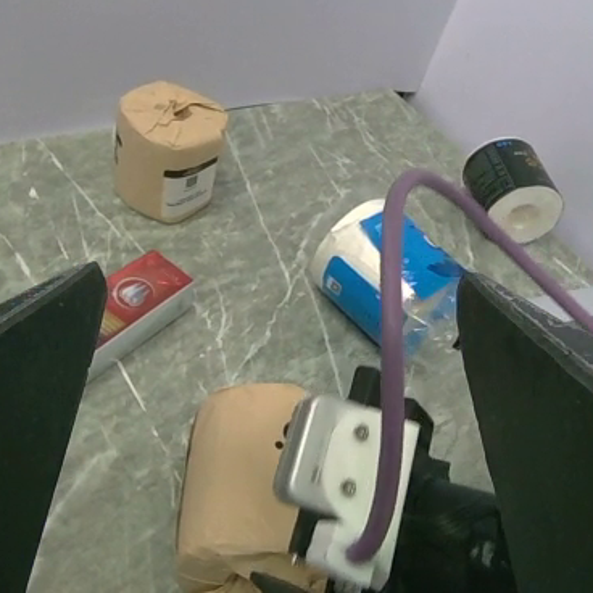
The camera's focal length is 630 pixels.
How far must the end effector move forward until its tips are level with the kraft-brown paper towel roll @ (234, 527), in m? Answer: 0.011 meters
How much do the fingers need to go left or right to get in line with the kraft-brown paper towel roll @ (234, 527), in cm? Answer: Left: 3.5 centimeters
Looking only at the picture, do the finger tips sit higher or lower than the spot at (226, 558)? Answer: Higher
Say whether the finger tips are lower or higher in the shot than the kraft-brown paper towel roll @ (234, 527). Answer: Higher
